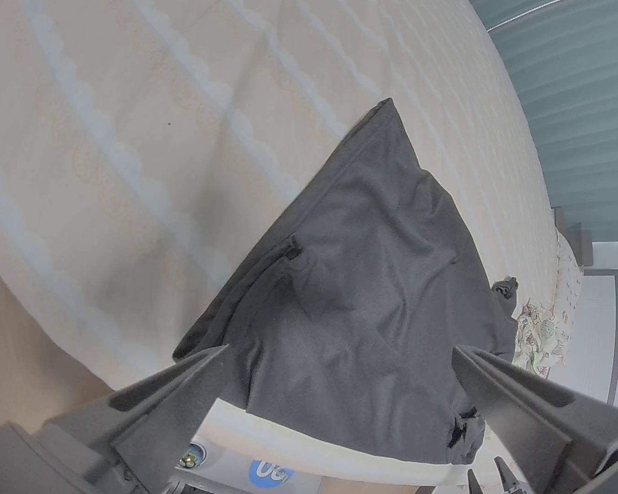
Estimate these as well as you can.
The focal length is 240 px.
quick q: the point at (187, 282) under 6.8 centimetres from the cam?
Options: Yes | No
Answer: No
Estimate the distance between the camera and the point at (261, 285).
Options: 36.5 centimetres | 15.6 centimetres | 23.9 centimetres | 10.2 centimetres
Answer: 15.6 centimetres
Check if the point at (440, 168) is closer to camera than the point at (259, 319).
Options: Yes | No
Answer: No
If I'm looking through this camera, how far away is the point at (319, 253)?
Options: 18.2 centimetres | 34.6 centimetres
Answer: 18.2 centimetres
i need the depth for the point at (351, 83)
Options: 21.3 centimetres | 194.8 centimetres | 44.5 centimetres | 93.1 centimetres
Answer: 21.3 centimetres
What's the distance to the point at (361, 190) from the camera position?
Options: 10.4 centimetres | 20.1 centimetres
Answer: 20.1 centimetres
